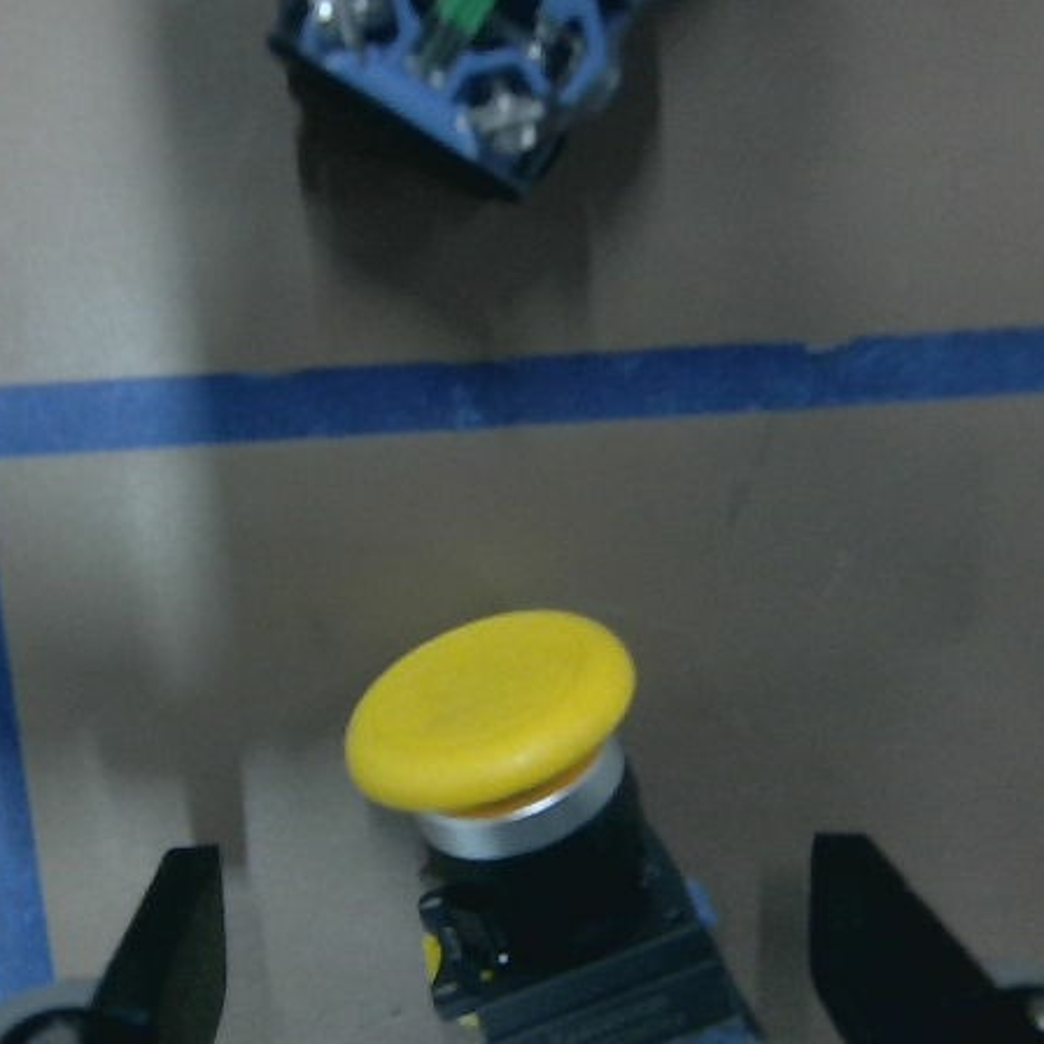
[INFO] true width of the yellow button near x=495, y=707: 3.9 centimetres.
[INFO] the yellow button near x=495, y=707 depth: 13.5 centimetres.
